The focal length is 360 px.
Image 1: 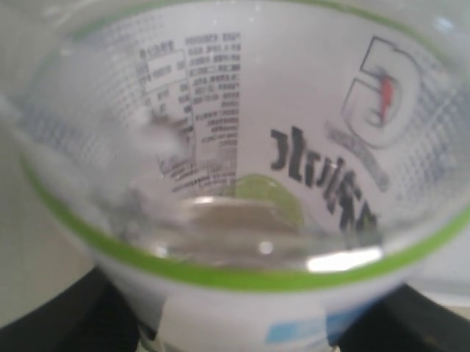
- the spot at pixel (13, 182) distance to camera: 19.5 cm
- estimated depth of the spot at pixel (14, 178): 19.7 cm
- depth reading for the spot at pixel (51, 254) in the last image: 17.6 cm
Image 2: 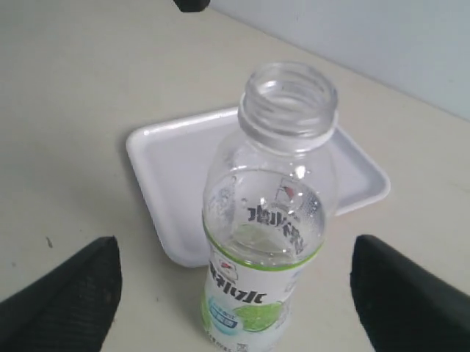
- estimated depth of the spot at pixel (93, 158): 40.9 cm
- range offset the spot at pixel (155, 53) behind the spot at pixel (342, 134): 7.5 cm
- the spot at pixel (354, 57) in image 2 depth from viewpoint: 53.4 cm
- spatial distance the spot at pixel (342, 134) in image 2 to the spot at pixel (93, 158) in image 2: 30.6 cm
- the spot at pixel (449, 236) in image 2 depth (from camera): 38.0 cm
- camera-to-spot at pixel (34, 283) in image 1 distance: 16.7 cm
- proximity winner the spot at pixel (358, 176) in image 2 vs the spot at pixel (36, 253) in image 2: the spot at pixel (36, 253) in image 2
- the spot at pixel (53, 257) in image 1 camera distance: 17.6 cm
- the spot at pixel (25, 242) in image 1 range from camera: 17.7 cm
